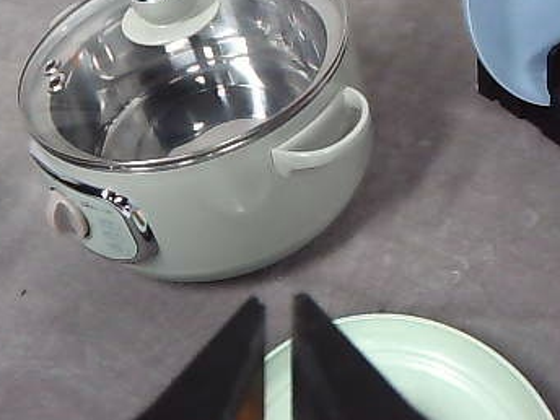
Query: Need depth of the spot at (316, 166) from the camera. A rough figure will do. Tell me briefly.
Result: Seen from the camera, the spot at (316, 166) lies at a depth of 0.45 m.
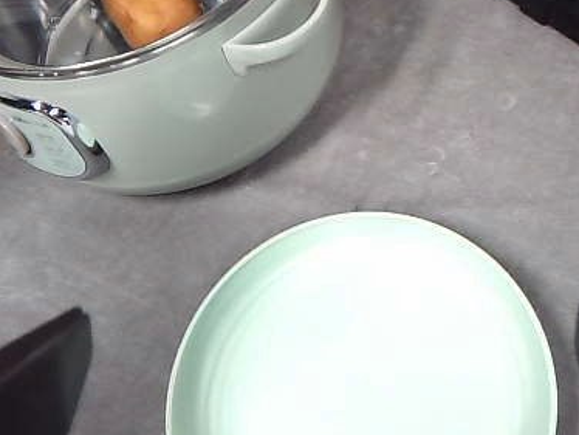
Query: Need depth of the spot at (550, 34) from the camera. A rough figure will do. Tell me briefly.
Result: Seen from the camera, the spot at (550, 34) lies at a depth of 0.48 m.
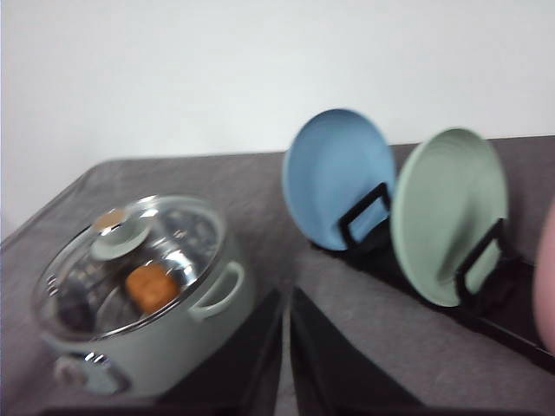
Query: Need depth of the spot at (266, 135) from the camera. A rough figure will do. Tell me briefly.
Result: Seen from the camera, the spot at (266, 135) lies at a depth of 0.88 m.
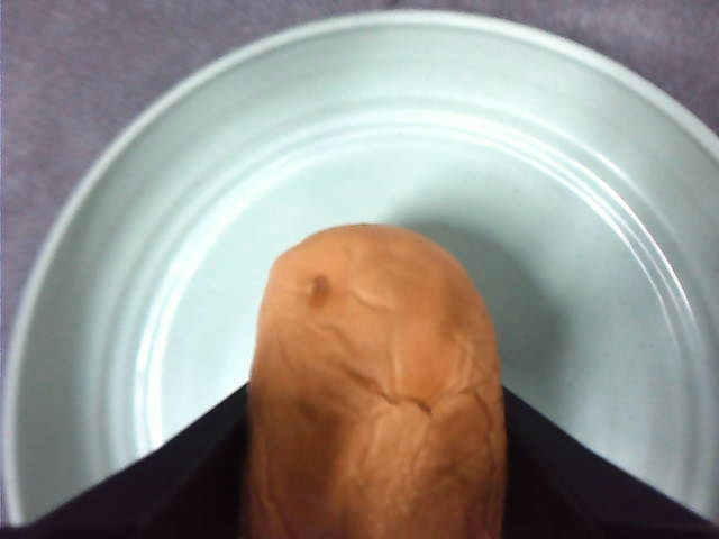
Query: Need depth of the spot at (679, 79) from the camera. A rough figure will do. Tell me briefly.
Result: Seen from the camera, the spot at (679, 79) lies at a depth of 0.13 m.
